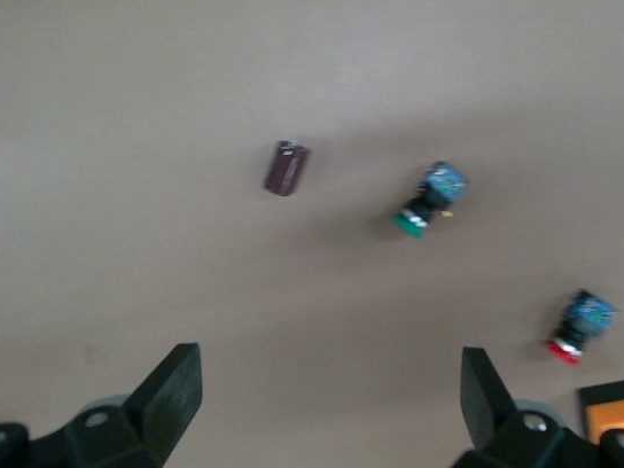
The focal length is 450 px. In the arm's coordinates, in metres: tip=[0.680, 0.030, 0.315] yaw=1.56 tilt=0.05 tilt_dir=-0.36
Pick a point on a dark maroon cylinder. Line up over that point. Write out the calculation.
Dark maroon cylinder: pixel (290, 155)
Where the gripper would land: (356, 202)
Gap right in the image ~ -0.064 m
Gap up in the image ~ 0.052 m
Image right, in the arm's axes = (cos(yaw), sin(yaw)) = (cos(1.56), sin(1.56)) = (0.011, 1.000)
Image up, in the arm's axes = (-sin(yaw), cos(yaw)) = (-1.000, 0.011)
Move = gap right * image right + gap up * image up = -0.064 * (0.011, 1.000) + 0.052 * (-1.000, 0.011) = (-0.053, -0.063) m
Target = tip + move = (0.680, 0.030) + (-0.053, -0.063) = (0.627, -0.033) m
Length of the move = sqrt((-0.053)**2 + (-0.063)**2) = 0.082 m
Already lined up (within 0.02 m)? 0.082 >= 0.02, so no
